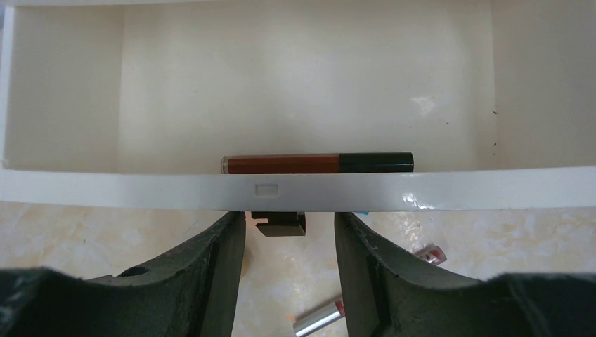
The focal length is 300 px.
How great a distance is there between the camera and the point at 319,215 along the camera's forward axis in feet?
0.85

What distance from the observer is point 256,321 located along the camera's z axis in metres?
0.26

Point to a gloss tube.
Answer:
[316,163]

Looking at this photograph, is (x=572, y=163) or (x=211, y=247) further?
(x=572, y=163)

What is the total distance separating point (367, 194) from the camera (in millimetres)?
108

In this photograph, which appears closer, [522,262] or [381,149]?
[381,149]

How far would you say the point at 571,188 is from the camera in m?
0.10

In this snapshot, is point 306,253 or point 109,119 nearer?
point 109,119

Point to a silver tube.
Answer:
(319, 325)

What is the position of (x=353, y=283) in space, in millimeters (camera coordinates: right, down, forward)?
(19, 38, 102)

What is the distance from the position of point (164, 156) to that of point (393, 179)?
0.474ft

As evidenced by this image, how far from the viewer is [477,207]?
103mm

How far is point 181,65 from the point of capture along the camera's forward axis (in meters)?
0.19

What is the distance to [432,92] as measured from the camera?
17.2 centimetres

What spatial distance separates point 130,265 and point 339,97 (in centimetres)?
24.0

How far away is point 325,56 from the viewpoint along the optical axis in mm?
181

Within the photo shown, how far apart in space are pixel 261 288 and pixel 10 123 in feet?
0.66

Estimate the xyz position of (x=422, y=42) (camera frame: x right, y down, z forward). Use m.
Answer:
(0.071, -0.074, 0.174)

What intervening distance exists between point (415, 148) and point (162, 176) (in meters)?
0.13

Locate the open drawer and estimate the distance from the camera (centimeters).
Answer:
(140, 190), 11.7 centimeters
